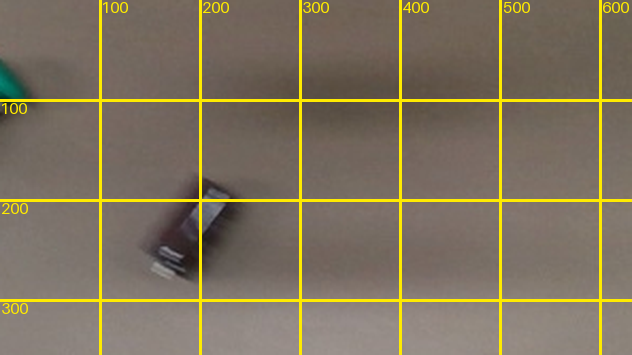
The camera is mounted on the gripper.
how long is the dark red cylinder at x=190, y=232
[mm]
57 millimetres

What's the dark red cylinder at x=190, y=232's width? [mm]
30 millimetres

